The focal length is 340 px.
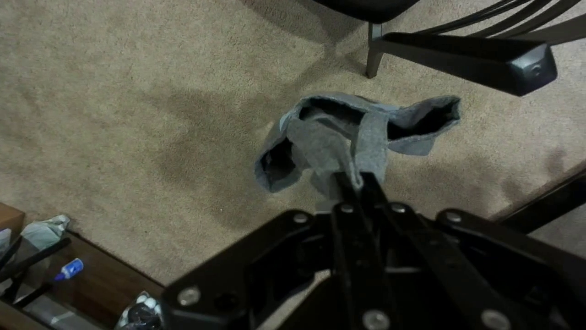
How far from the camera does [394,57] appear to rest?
1032 millimetres

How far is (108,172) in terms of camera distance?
126.2cm

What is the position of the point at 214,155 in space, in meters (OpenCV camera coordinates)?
(-0.286, -0.036, 1.188)

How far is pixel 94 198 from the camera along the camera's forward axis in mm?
1295

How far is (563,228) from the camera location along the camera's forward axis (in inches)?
42.12

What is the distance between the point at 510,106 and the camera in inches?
40.00

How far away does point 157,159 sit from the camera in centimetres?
122.2

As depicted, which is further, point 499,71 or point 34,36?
point 34,36

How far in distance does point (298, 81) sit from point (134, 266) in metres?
0.971

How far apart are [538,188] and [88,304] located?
171.7 centimetres

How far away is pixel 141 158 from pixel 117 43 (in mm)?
401

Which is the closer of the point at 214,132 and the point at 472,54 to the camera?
the point at 472,54

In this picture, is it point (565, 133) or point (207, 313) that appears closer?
point (207, 313)

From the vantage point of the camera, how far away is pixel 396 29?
101.5 cm

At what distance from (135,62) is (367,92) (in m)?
0.792

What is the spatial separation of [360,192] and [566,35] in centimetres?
19.6

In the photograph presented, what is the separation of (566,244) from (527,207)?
0.725 ft

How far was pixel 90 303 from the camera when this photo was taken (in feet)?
4.501

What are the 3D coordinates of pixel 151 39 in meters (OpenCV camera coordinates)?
(-0.482, -0.424, 1.128)

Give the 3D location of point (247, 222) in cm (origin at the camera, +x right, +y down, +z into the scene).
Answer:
(-17.5, 20.9, 122.8)

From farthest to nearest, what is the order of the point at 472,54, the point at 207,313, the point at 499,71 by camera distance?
the point at 472,54 → the point at 499,71 → the point at 207,313

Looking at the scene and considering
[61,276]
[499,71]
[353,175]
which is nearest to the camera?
[353,175]

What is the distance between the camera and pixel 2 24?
1.191 meters
